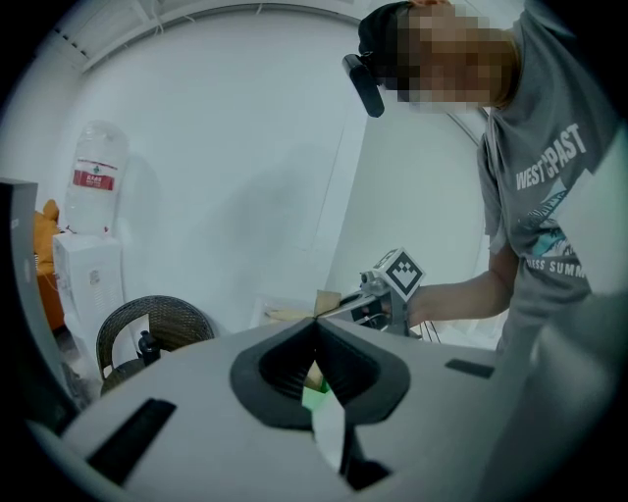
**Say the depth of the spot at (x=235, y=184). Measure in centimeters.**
Approximately 49.0 centimeters.

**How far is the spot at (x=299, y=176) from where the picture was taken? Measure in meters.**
Approximately 0.519 meters.

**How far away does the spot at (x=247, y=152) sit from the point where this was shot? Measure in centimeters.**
Approximately 47.7 centimeters.

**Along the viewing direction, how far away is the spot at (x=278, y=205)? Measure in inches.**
Approximately 20.6 inches.

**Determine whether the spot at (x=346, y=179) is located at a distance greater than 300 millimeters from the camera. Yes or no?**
Yes.

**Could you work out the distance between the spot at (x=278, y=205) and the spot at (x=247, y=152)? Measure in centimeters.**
Approximately 24.6 centimeters.

